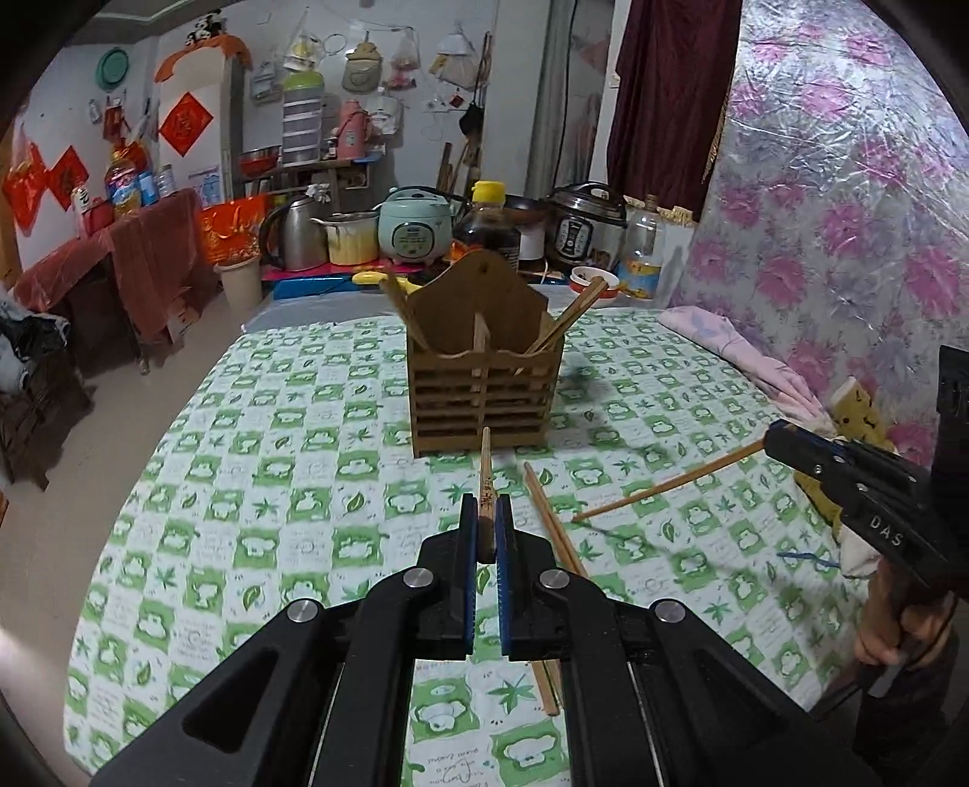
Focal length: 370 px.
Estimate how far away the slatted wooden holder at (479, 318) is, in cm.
34.2
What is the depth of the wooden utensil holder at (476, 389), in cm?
36.0
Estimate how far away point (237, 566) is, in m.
0.243
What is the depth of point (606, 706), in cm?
4.0
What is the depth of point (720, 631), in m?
0.227
